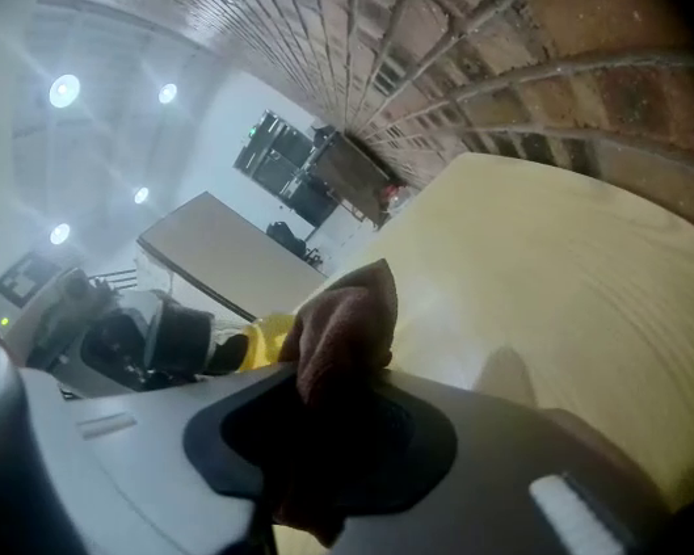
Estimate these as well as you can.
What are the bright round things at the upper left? Ceiling lights
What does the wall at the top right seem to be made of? It seems to be made of brick.
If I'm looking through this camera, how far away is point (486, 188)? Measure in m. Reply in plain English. 0.22 m from the camera.
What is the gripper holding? It is holding a dark brown cloth.
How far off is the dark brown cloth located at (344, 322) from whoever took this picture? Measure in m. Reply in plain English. About 0.09 m from the camera.
